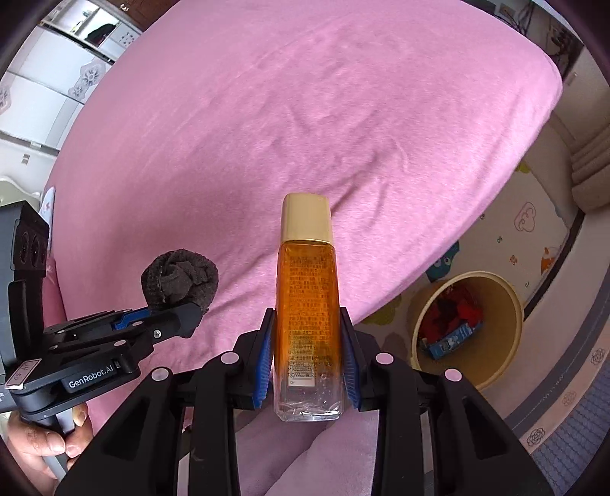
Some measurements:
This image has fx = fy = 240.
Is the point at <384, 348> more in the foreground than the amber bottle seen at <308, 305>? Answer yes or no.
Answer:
no
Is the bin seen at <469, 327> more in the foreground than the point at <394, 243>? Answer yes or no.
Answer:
no
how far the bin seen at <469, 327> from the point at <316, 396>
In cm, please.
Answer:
63.6 centimetres
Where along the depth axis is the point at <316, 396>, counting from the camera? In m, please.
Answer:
0.087 metres
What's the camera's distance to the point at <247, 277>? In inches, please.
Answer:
9.7 inches
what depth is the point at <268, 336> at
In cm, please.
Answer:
9.4 centimetres
